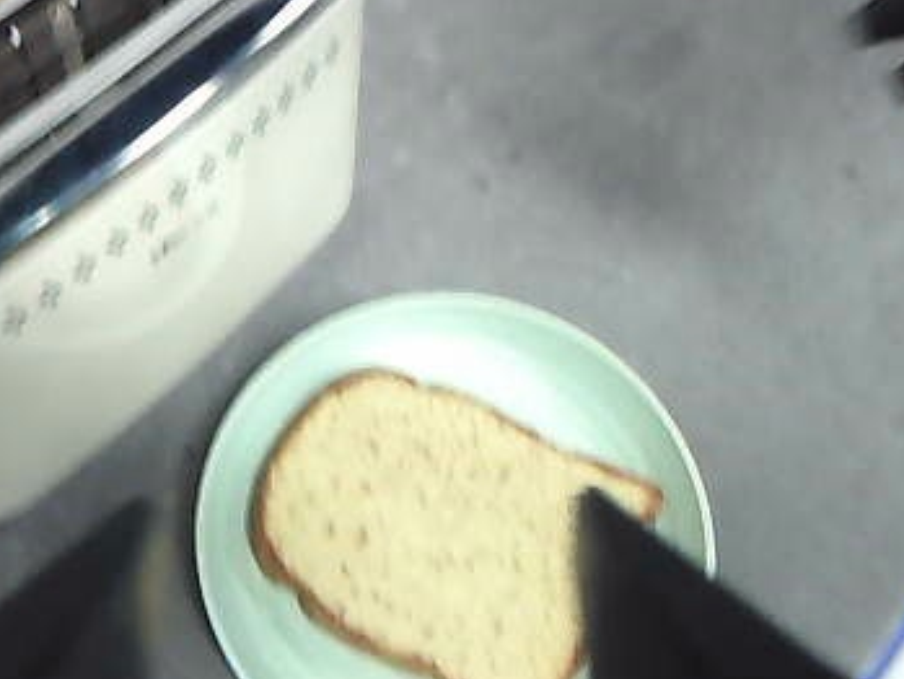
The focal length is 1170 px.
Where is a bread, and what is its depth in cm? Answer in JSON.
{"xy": [410, 511], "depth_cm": 46.6}
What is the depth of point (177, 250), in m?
0.413
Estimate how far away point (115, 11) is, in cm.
42.6
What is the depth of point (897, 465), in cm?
50.8
